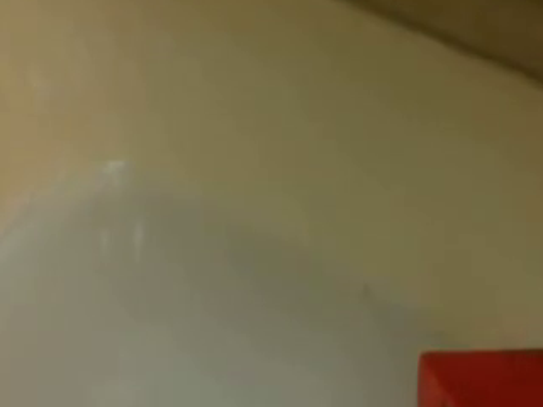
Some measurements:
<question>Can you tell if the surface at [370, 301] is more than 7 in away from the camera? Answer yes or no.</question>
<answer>yes</answer>
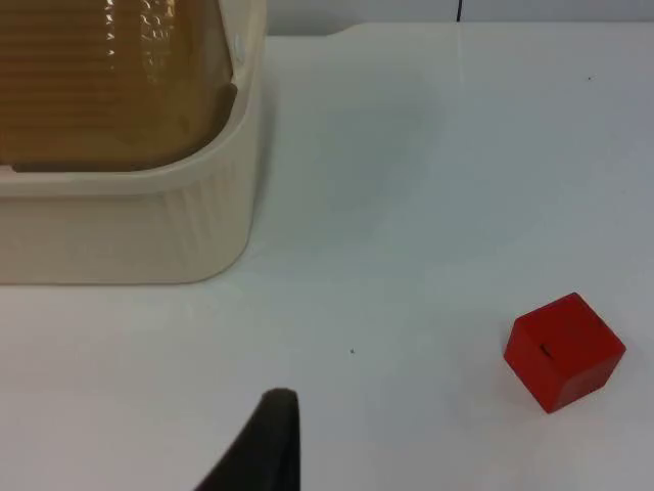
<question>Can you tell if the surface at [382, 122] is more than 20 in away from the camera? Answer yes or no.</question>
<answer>yes</answer>
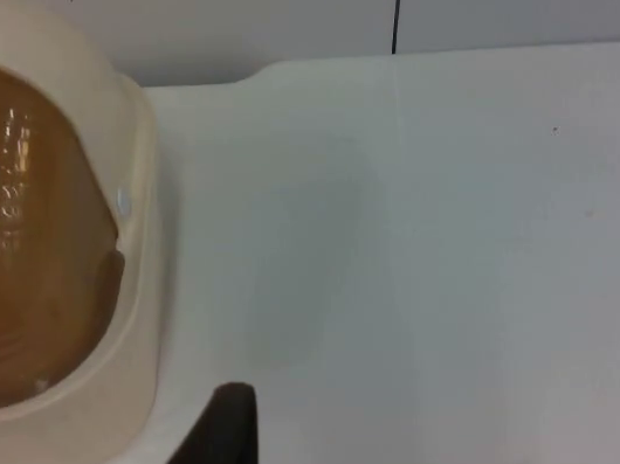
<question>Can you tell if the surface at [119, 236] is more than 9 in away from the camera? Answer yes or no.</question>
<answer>yes</answer>
